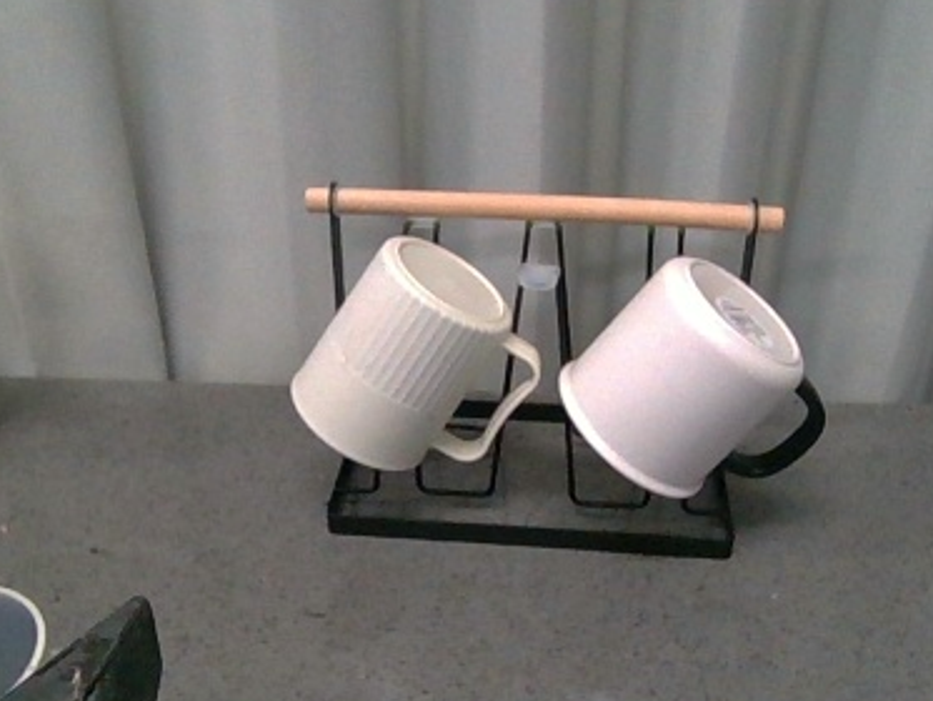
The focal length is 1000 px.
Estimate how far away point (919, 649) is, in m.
0.48
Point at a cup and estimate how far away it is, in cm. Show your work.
Pixel: (423, 324)
Endpoints: (357, 462), (484, 279)
Size in the image = √((484 − 357)² + (462 − 279)²) = 223 px
Physical size ≈ 11.4 cm
Distance from the camera = focal length × physical size / size in the image = 1000 × 11.4 / 223 = 51.1 cm
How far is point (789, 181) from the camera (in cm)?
65.5
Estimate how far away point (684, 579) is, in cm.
52.8
